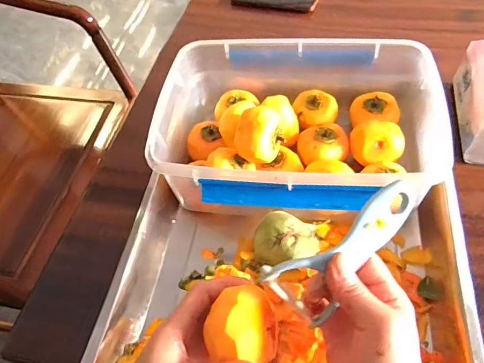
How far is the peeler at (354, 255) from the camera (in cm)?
27.7
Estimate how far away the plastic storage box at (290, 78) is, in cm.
48.0
